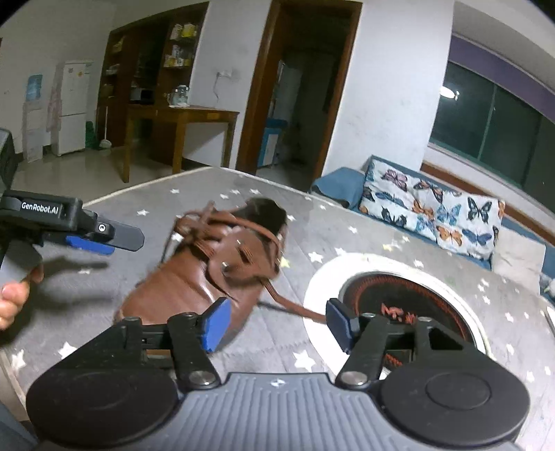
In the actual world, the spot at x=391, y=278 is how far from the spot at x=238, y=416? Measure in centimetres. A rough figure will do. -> About 40 centimetres, straight-line.
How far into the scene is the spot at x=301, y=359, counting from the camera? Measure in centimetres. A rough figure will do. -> Around 22 centimetres.
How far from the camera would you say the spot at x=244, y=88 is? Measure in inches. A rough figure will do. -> It's roughly 85 inches from the lens.
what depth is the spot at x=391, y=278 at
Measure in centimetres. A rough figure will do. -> 39 centimetres or so.
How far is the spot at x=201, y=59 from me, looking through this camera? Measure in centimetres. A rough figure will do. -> Looks like 219 centimetres.
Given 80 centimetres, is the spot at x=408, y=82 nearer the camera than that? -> No.
